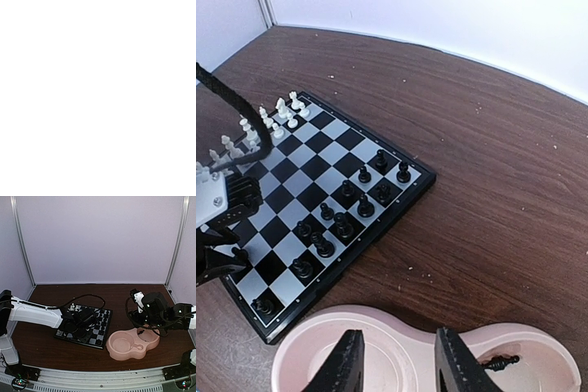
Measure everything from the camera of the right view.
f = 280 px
the plain pale wall @ 497,32 camera depth: 45.0 centimetres
the spot at 309,27 minus the dark brown wood-grain table @ 522,164 depth: 26.2 centimetres
the spot at 423,114 depth (from camera): 41.7 centimetres
camera range gap the spot at 437,88 over the spot at 343,146: 8.1 centimetres
